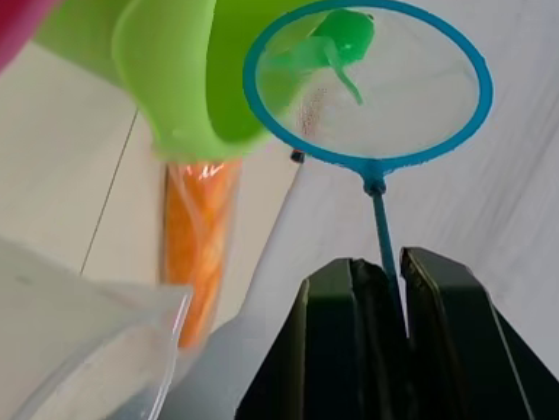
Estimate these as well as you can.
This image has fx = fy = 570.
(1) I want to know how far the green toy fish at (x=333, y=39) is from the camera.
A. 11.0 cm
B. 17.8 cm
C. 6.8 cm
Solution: B
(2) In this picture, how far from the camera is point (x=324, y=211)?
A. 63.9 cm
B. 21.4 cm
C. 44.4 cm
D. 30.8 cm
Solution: A
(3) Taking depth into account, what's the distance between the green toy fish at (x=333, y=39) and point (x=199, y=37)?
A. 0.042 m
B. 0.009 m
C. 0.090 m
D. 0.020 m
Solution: A
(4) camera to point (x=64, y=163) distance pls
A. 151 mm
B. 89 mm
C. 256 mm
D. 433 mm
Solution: C
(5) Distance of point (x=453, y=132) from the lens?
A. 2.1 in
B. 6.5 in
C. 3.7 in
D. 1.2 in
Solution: B
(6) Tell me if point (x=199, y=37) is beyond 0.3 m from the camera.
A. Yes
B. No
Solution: B
